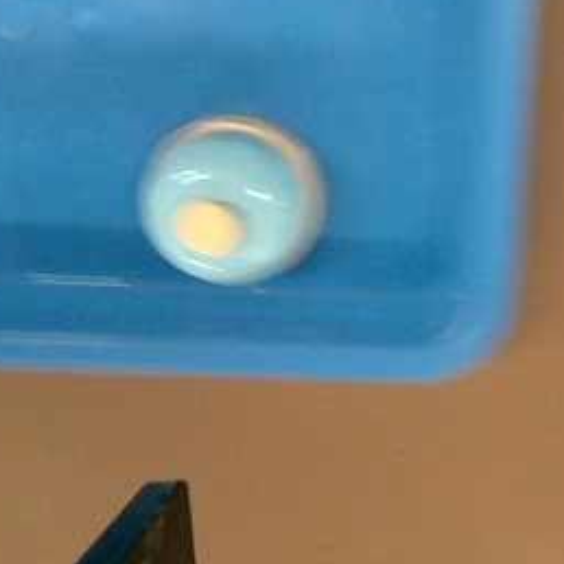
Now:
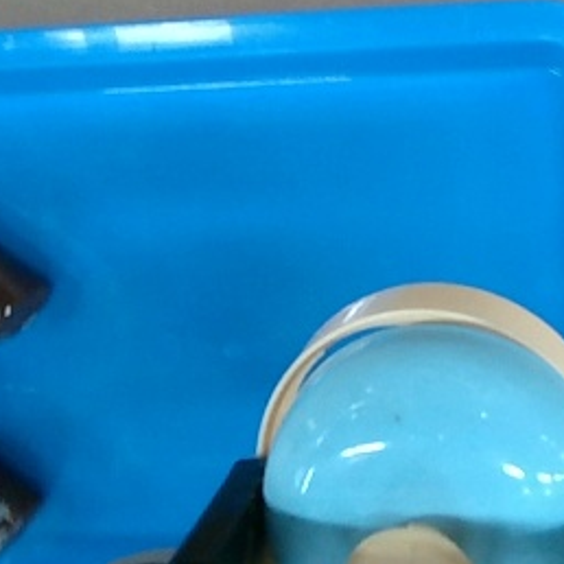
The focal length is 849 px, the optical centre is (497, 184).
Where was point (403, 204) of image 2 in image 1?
out of view
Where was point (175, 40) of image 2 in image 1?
out of view
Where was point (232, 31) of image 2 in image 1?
out of view
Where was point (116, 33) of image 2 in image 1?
out of view
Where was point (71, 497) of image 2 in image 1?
out of view
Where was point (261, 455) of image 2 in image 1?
on the gripper
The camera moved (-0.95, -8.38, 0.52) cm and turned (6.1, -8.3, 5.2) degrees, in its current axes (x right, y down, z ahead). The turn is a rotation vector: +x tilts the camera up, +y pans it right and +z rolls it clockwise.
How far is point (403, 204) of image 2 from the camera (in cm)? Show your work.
Match in image 1: out of view, so can't triangulate
Depth by eye ≈ 32.6 cm
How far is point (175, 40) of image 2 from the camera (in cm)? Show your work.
Match in image 1: out of view, so can't triangulate
Depth by eye ≈ 29.1 cm
